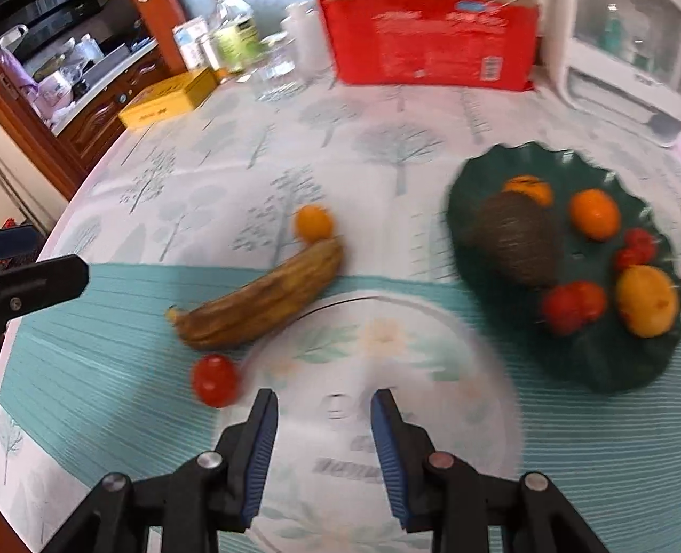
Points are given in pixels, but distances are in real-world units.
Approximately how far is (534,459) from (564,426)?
32mm

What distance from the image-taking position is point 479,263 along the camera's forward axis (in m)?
0.209

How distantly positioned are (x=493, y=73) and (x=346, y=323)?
401 mm

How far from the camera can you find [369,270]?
247mm

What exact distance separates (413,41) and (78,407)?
0.557 metres

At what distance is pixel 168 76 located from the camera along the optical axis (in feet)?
4.600

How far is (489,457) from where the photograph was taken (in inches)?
6.48

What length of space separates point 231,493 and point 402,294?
7.40 inches

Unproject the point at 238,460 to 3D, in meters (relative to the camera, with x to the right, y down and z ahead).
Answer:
(-0.026, 0.048, 0.072)

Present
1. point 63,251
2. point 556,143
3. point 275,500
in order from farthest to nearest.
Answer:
point 63,251 > point 556,143 > point 275,500

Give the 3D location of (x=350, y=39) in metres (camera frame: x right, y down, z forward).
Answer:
(0.018, -0.306, 0.338)

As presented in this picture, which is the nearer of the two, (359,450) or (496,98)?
(359,450)

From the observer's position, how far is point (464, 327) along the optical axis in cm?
21.2

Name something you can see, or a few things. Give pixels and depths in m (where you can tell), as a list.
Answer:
- avocado (517, 240): 0.184 m
- pale flowered plate (429, 330): 0.215 m
- dark green dish (611, 368)

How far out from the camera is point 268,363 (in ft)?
0.720

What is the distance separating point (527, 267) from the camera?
0.184 m

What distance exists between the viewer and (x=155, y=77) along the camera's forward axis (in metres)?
1.310

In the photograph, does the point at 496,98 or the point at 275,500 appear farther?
the point at 496,98
